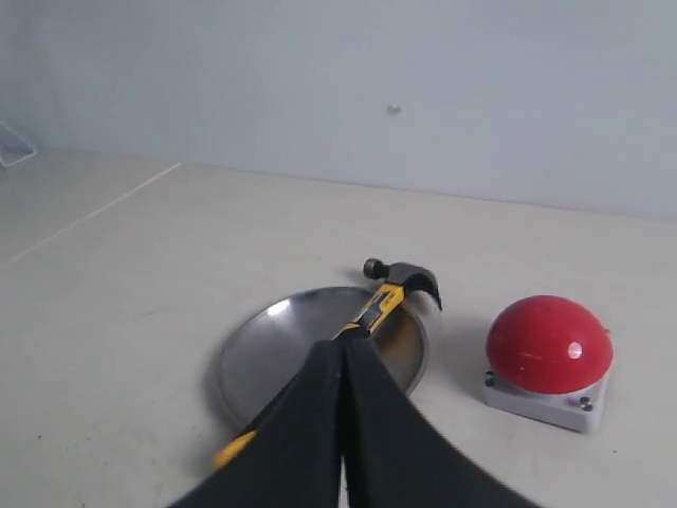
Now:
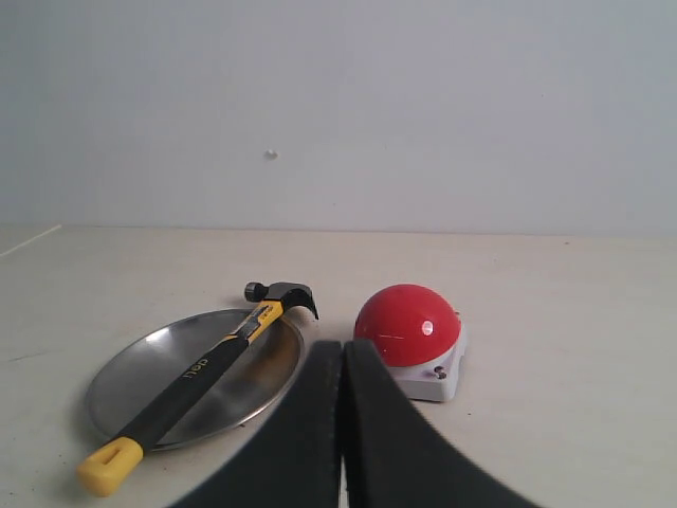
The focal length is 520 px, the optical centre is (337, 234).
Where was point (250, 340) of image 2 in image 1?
[371, 330]
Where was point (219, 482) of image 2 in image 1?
on the gripper
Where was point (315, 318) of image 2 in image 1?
[438, 308]
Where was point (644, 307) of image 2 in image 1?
out of view
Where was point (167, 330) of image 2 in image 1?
[288, 303]
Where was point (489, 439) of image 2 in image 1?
[639, 487]
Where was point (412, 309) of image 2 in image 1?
[558, 328]
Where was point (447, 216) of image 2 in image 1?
[591, 194]
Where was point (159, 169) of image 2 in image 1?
[276, 122]
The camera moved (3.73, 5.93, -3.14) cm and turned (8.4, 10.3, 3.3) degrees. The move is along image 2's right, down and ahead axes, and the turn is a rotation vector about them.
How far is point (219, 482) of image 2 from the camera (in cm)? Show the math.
In image 1: it moves with the camera, so can't triangulate
Depth ≈ 6.6 cm
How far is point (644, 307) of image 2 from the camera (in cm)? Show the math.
In image 1: out of view, so can't triangulate
Depth ≈ 50.5 cm
